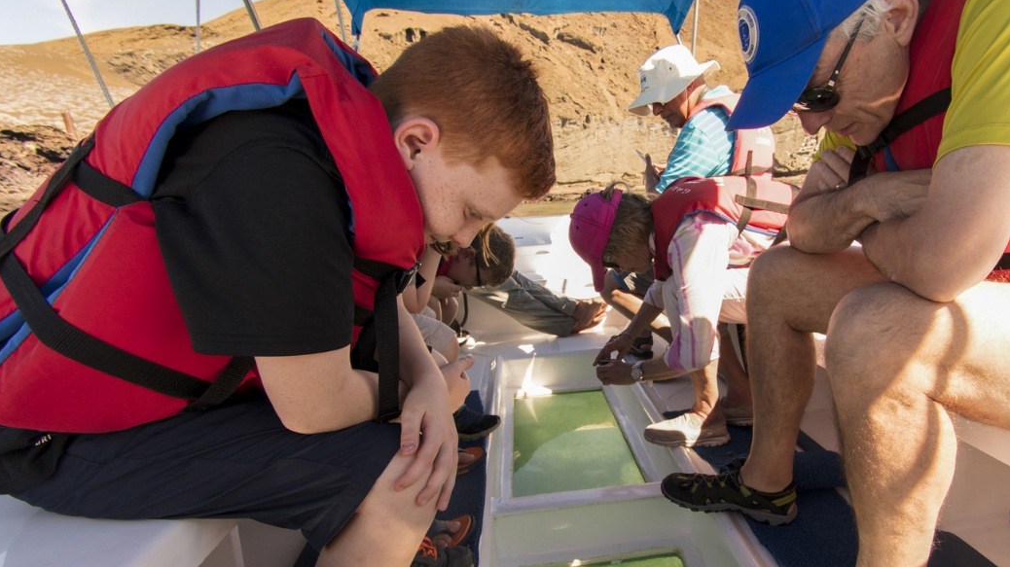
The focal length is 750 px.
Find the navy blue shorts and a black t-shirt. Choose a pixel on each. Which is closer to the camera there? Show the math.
Navy blue shorts: pixel (224, 473), depth ~ 80.8 cm
Black t-shirt: pixel (224, 263), depth ~ 66.7 cm
Comparison: 66.7 < 80.8
Closer to the camera: black t-shirt
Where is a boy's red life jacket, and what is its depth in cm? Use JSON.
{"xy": [116, 271], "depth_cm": 71.5}
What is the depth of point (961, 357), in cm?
83.1
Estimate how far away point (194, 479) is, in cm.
80.6
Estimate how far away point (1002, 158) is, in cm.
78.4
